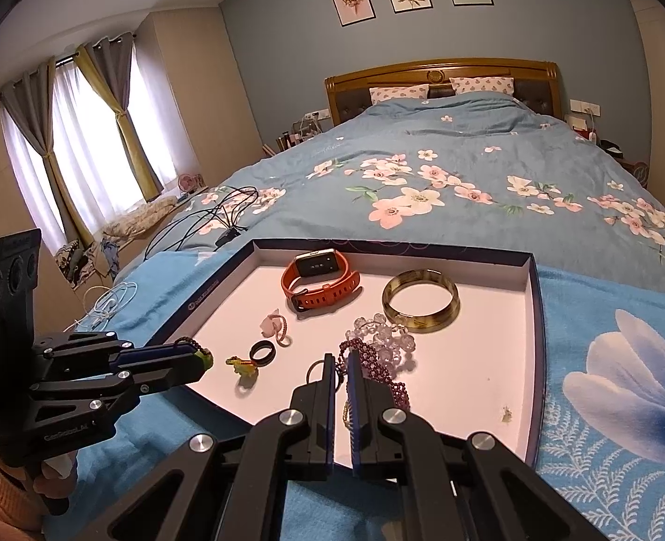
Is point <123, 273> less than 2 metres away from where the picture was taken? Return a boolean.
true
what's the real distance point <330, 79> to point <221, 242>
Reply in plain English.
From point <330, 79> to point <221, 242> it is 2.043 metres.
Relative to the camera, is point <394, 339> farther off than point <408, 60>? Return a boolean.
false
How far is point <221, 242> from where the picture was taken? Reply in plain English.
The camera's distance to point <221, 242> comes out to 0.702 metres.
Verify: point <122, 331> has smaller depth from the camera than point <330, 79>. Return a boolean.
true
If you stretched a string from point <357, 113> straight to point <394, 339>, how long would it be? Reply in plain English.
The direct distance between point <357, 113> and point <394, 339> works out to 2.258 metres.
